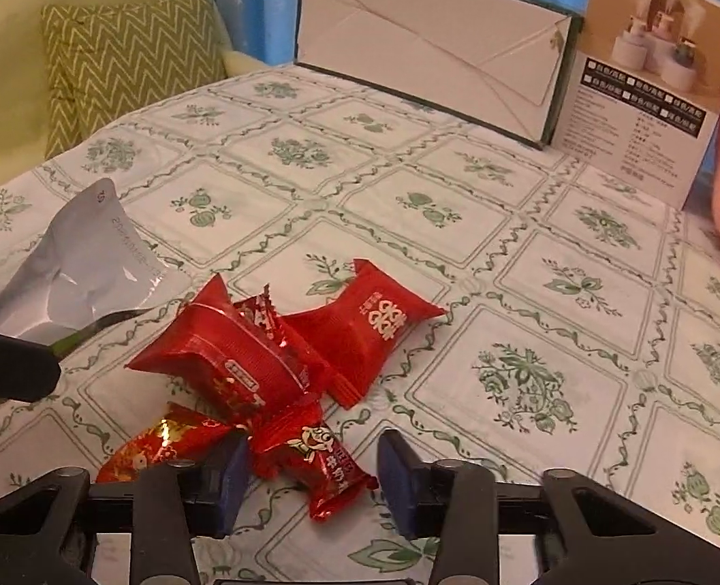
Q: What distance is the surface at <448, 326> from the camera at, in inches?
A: 9.2 inches.
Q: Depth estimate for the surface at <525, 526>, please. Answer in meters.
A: 0.084 meters.
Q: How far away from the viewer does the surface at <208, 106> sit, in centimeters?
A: 39.5 centimeters.
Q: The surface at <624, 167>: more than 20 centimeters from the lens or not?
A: Yes.
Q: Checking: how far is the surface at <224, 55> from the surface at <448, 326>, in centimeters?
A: 111.3 centimeters.
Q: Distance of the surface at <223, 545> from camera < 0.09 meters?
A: No.
